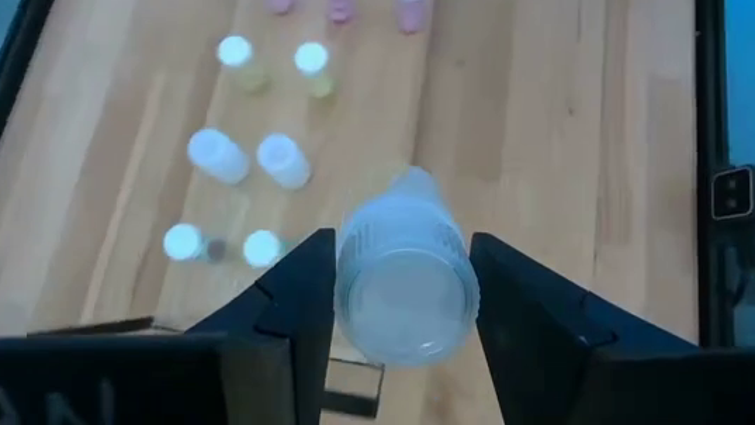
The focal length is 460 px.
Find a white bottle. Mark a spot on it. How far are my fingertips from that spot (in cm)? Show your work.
Where the fingertips would meet: pixel (410, 255), depth ≈ 11.0 cm
White bottle: pixel (215, 152), depth ≈ 35.7 cm
Ahead = object depth − fingertip depth = 35.7 − 11.0 = 24.7 cm
Right of the fingertips ≈ -13.0 cm
Down from the fingertips ≈ -3.7 cm
Distance = √(ahead² + right² + down²) = √(24.7² + (-13.0)² + (-3.7)²) = 28.2 cm
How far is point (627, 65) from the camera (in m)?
0.47
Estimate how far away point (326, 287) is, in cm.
7.9
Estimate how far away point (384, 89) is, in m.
0.43
